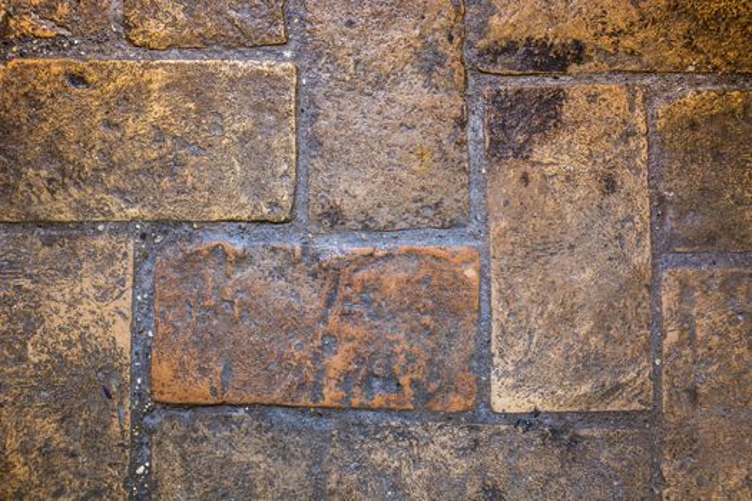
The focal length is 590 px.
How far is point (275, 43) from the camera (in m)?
0.40
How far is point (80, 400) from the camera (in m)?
0.40
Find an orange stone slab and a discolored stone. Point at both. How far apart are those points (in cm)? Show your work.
Orange stone slab: pixel (315, 327), depth ≈ 39.9 cm
Discolored stone: pixel (569, 249), depth ≈ 39.5 cm
Difference across the image ≈ 17.8 cm
Depth difference = 39.9 - 39.5 = 0.4 cm
Distance = √(difference across the image² + depth difference²) = √(17.8² + 0.4²) = 17.8 cm
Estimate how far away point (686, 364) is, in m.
0.40
